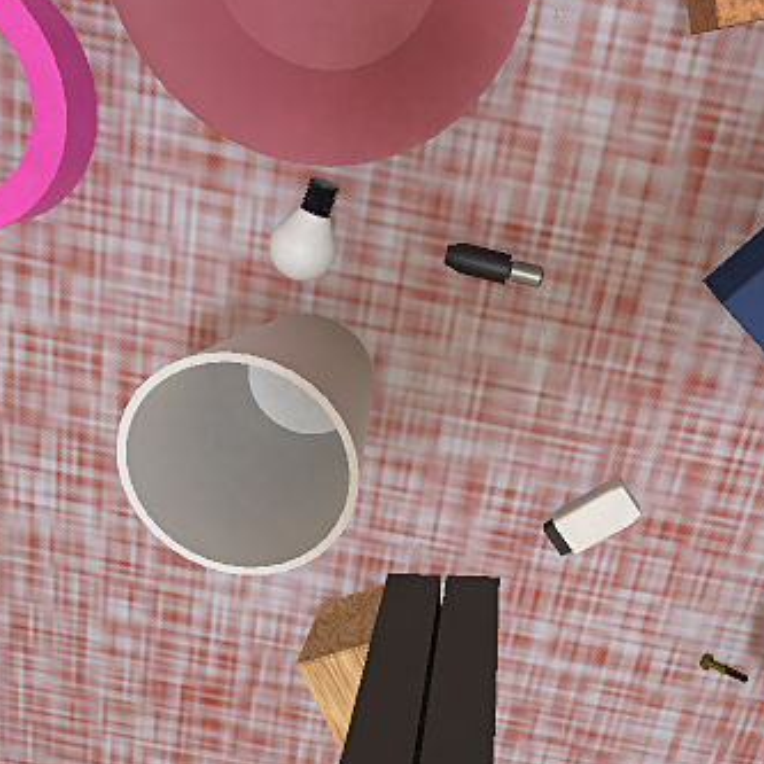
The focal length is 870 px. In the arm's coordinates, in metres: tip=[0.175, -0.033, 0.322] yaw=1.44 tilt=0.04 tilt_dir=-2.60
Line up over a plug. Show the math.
Plug: pixel (492, 264)
Where the gripper would land: (500, 304)
Offset right in the picture ≈ -0.003 m
Offset up in the picture ≈ 0.019 m
Picture right, in the arm's axes = (cos(yaw), sin(yaw)) = (cos(1.44), sin(1.44)) = (0.130, 0.991)
Picture up, in the arm's axes = (-sin(yaw), cos(yaw)) = (-0.991, 0.130)
Move = offset right × picture right + offset up × picture up = -0.003 × (0.130, 0.991) + 0.019 × (-0.991, 0.130) = (-0.019, -0.001) m
Target = tip + move = (0.175, -0.033) + (-0.019, -0.001) = (0.156, -0.034) m
Length of the move = √((-0.019)² + (-0.001)²) = 0.019 m
Lined up before moving (within 0.02 m)? 0.019 < 0.02, so yes
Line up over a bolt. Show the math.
Bolt: pixel (710, 661)
Where the gripper would land: (500, 304)
Offset right in the picture ≈ 0.102 m
Offset up in the picture ≈ -0.164 m
Picture right, in the arm's axes = (cos(yaw), sin(yaw)) = (cos(1.44), sin(1.44)) = (0.130, 0.991)
Picture up, in the arm's axes = (-sin(yaw), cos(yaw)) = (-0.991, 0.130)
Move = offset right × picture right + offset up × picture up = 0.102 × (0.130, 0.991) + (-0.164) × (-0.991, 0.130) = (0.176, 0.080) m
Target = tip + move = (0.175, -0.033) + (0.176, 0.080) = (0.351, 0.047) m
Length of the move = √(0.176² + 0.080²) = 0.193 m
Lined up before moving (within 0.02 m)? 0.193 ≥ 0.02, so no
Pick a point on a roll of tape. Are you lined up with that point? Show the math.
Roll of tape: pixel (53, 108)
Where the gripper would land: (500, 304)
Offset right in the picture ≈ -0.162 m
Offset up in the picture ≈ 0.073 m
Picture right, in the arm's axes = (cos(yaw), sin(yaw)) = (cos(1.44), sin(1.44)) = (0.130, 0.991)
Picture up, in the arm's axes = (-sin(yaw), cos(yaw)) = (-0.991, 0.130)
Move = offset right × picture right + offset up × picture up = -0.162 × (0.130, 0.991) + 0.073 × (-0.991, 0.130) = (-0.093, -0.151) m
Target = tip + move = (0.175, -0.033) + (-0.093, -0.151) = (0.082, -0.184) m
Length of the move = √((-0.093)² + (-0.151)²) = 0.177 m
Lined up (within 0.02 m)? 0.177 ≥ 0.02, so no
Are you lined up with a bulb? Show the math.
Bulb: pixel (306, 235)
Where the gripper would land: (500, 304)
Offset right in the picture ≈ -0.073 m
Offset up in the picture ≈ 0.030 m
Picture right, in the arm's axes = (cos(yaw), sin(yaw)) = (cos(1.44), sin(1.44)) = (0.130, 0.991)
Picture up, in the arm's axes = (-sin(yaw), cos(yaw)) = (-0.991, 0.130)
Move = offset right × picture right + offset up × picture up = -0.073 × (0.130, 0.991) + 0.030 × (-0.991, 0.130) = (-0.039, -0.068) m
Target = tip + move = (0.175, -0.033) + (-0.039, -0.068) = (0.136, -0.101) m
Length of the move = √((-0.039)² + (-0.068)²) = 0.078 m
Lined up (within 0.02 m)? 0.078 ≥ 0.02, so no
